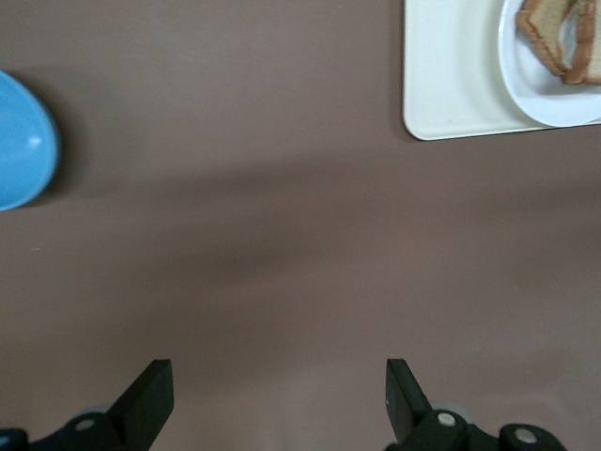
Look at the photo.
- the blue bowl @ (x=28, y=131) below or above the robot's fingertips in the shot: Above.
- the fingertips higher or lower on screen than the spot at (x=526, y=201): Lower.
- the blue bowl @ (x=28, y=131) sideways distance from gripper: 262 mm to the left.
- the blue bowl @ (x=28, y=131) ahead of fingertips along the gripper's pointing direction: 205 mm.
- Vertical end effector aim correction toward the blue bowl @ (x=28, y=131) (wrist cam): Up.
